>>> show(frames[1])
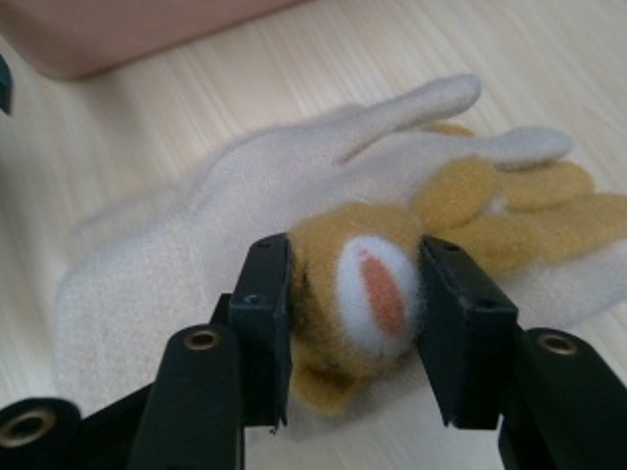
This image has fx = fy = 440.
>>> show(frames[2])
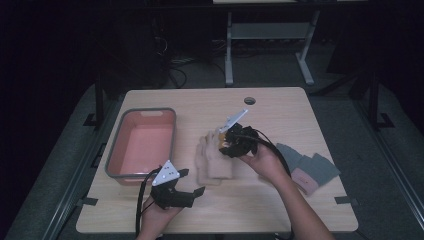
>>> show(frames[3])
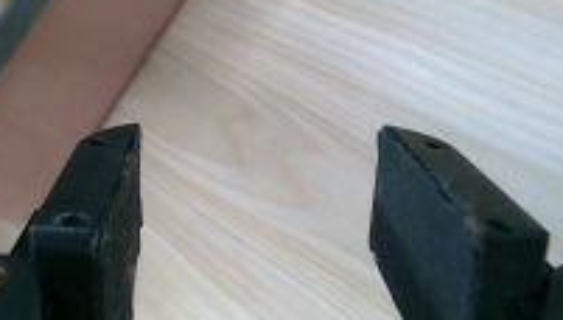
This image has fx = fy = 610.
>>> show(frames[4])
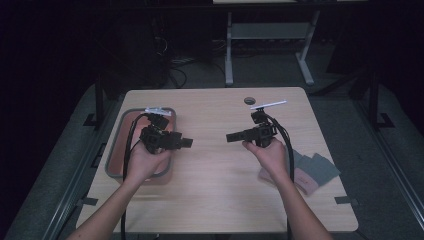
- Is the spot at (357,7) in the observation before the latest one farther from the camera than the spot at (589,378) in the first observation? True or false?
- True.
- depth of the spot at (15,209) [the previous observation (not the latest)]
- 300 millimeters.
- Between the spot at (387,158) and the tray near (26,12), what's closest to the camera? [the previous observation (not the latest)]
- The spot at (387,158).
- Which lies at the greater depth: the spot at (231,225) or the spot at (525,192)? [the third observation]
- The spot at (231,225).
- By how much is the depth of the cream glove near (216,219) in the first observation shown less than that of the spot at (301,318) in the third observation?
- 117 millimeters.
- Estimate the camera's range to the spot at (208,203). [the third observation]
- 274 millimeters.
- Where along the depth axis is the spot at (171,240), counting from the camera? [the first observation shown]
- 119 millimeters.
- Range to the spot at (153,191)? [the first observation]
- 217 millimeters.
